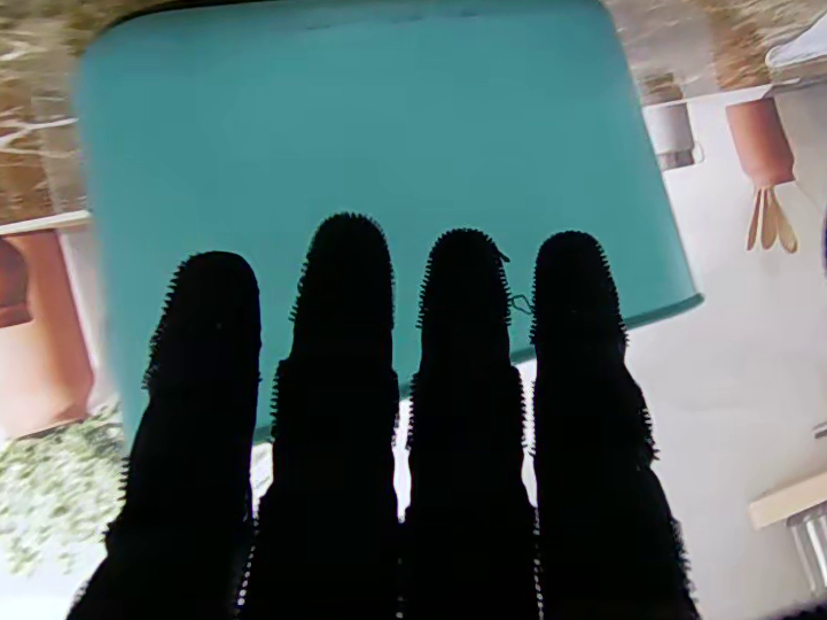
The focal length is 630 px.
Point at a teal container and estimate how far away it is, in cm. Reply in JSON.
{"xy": [426, 109], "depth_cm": 23.2}
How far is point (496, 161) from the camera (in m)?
0.240
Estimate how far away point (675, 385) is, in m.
0.664
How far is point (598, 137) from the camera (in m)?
0.260
